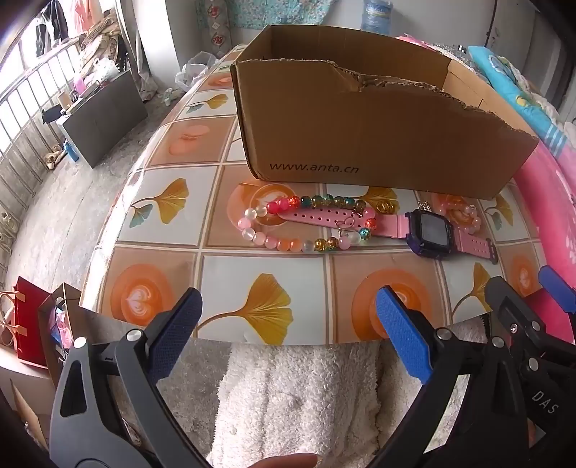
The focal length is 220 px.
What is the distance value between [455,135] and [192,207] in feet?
0.783

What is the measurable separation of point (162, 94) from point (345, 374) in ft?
6.586

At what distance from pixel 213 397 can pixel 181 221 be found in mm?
544

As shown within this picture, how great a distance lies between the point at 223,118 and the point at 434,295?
31.1 cm

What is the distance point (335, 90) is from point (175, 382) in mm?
725

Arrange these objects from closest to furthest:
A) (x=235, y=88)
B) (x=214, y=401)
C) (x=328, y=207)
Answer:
1. (x=235, y=88)
2. (x=328, y=207)
3. (x=214, y=401)

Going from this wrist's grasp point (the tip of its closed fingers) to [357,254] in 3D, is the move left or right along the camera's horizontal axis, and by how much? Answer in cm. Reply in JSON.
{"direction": "right", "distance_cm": 5.3}

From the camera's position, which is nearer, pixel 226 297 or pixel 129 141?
pixel 226 297

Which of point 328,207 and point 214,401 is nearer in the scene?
point 328,207

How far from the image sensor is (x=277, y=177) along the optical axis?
0.645 feet

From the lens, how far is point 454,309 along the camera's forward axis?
0.139 m

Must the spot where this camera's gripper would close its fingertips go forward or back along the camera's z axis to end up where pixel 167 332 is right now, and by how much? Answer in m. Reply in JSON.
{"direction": "back", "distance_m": 0.057}

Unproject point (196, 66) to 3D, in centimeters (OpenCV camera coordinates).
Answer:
(-68.0, -118.9, 118.4)

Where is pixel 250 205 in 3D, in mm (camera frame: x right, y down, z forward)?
(-35, -21, 190)

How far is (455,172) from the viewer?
0.169 metres

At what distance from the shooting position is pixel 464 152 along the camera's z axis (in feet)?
0.470

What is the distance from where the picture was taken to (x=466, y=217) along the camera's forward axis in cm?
18.3

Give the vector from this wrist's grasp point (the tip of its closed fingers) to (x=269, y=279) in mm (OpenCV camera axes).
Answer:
(-14, 1, 26)

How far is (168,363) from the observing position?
0.068m

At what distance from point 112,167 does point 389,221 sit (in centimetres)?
136.9

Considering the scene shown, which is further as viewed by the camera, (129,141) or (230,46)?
(230,46)

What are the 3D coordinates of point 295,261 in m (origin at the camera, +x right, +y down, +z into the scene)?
(0.004, 0.024, 0.164)

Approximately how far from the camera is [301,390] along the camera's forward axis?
12.9 centimetres

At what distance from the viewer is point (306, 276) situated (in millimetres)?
158

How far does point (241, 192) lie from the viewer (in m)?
0.197

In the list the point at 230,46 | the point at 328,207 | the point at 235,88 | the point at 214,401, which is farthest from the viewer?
the point at 230,46

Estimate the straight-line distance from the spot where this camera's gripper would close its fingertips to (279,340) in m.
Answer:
0.041
